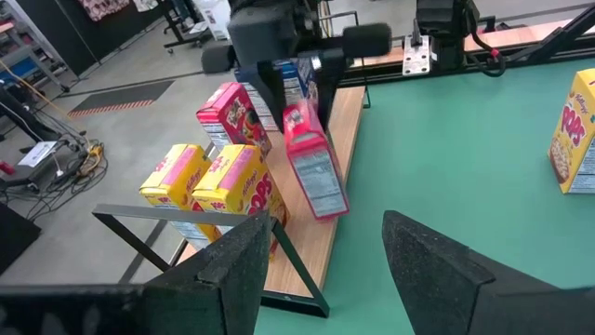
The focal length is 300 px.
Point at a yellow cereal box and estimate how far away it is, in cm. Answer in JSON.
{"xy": [571, 153], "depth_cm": 33.0}
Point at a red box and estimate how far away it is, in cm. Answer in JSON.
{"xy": [310, 152], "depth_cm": 28.4}
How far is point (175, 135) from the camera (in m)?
2.499
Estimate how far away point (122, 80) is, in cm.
392.3
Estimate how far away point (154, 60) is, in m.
4.096
